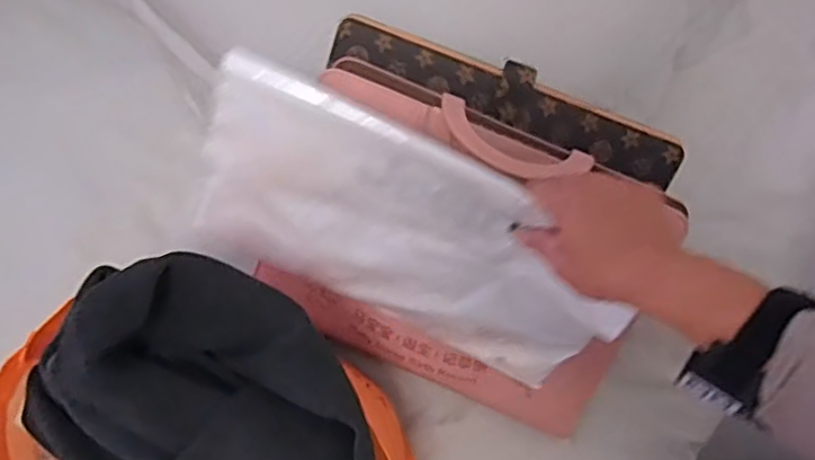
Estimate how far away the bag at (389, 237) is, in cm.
57.3
